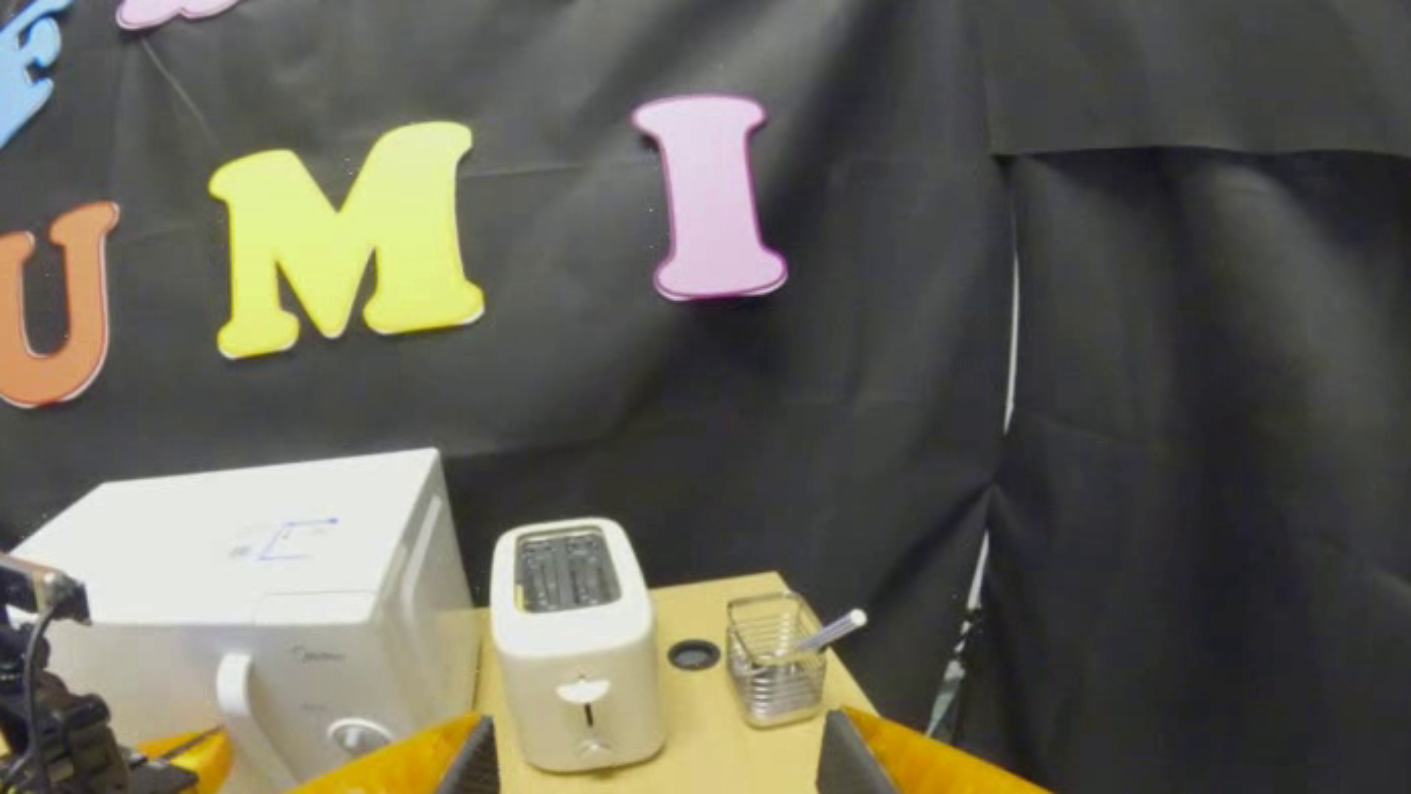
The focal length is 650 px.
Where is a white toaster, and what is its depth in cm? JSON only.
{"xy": [567, 575], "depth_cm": 54.9}
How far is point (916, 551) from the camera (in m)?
0.958
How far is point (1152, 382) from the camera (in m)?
0.579
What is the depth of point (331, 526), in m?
0.452
